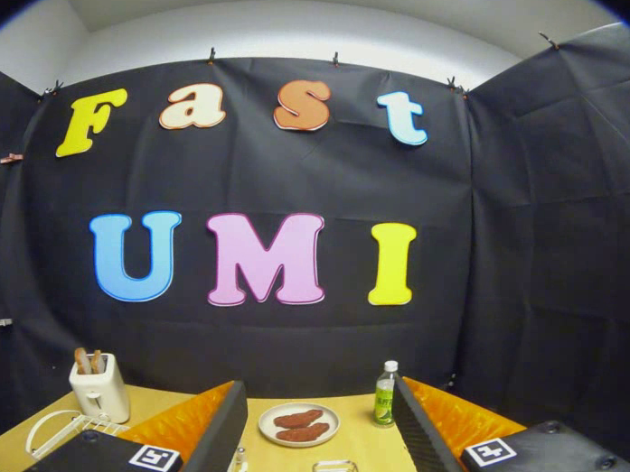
What's the distance from my viewpoint to the green-labelled bottle at pixel (385,394) (millimeters)? Write numbers in words. Answer: five hundred fifty-three millimetres
Tell me the distance from the viewpoint to the point at (260,265). I need it in millimeters. Write numbers in words. Answer: eight hundred forty-one millimetres
I want to know how far the point at (484,131) is from the camera. I need it in millimeters. Write numbers in words. Answer: nine hundred seventy-seven millimetres
I want to know how far the point at (98,356) is from the camera. I need it in millimeters. Write numbers in words. Answer: five hundred sixty-one millimetres
Can you estimate how far the green-labelled bottle at pixel (385,394) is from the point at (260,265) (millimeters)? Write numbers in words. Answer: five hundred twenty-three millimetres
Can you tell me which is farther away, the point at (437,327) or the point at (260,463)? Answer: the point at (437,327)
how far between the point at (317,152) and the point at (260,463)
I need it in millimeters. Write numbers in words. Answer: nine hundred eighty-three millimetres
